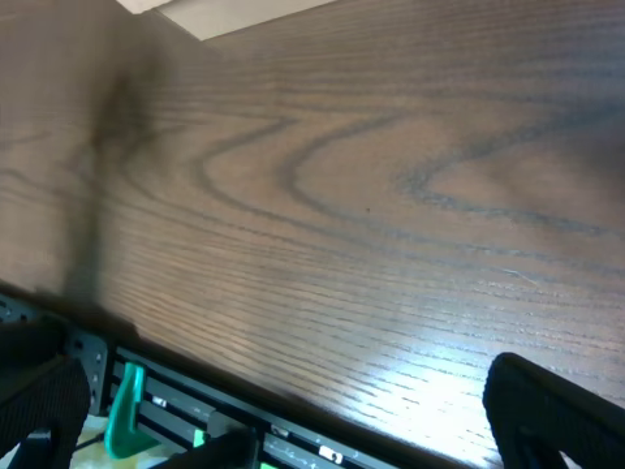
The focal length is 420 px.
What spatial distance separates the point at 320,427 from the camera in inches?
10.97

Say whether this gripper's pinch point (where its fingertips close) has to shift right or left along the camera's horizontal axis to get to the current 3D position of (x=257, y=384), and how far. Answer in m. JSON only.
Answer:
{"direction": "left", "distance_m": 0.034}

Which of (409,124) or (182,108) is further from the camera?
(182,108)

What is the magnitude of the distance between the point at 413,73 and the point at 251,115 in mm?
130

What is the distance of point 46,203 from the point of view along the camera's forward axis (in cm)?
48.9

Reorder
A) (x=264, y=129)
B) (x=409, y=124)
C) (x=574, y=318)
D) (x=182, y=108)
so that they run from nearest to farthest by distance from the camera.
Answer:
(x=574, y=318), (x=409, y=124), (x=264, y=129), (x=182, y=108)

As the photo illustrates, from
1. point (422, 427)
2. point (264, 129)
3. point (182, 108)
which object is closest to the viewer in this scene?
point (422, 427)

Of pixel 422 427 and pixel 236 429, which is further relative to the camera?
pixel 236 429

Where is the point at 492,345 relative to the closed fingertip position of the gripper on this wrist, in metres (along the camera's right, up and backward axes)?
(0.105, -0.026, -0.142)

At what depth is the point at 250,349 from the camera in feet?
1.040

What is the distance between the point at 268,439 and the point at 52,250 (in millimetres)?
353

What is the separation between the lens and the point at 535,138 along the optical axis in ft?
0.774

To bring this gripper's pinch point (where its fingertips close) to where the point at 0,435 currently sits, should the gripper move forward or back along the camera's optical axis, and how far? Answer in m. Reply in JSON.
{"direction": "back", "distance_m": 0.028}

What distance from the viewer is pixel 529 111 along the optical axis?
238 millimetres

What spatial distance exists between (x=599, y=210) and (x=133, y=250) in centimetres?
36.3

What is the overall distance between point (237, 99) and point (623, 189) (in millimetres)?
266

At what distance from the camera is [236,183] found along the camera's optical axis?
33.9cm

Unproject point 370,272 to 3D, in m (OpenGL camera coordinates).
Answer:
(0.037, -0.025, -0.275)

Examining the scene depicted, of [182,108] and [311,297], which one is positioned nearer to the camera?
[311,297]

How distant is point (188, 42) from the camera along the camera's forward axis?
38.4 cm

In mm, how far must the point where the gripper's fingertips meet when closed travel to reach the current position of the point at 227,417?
227

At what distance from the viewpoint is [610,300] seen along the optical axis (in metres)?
0.214

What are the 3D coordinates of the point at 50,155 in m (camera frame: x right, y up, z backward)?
(-0.322, 0.097, -0.493)

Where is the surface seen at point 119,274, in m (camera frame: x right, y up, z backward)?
(-0.191, -0.039, -0.405)

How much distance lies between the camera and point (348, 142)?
292 mm

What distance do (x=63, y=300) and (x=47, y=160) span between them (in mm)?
177

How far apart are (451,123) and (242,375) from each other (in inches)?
9.01
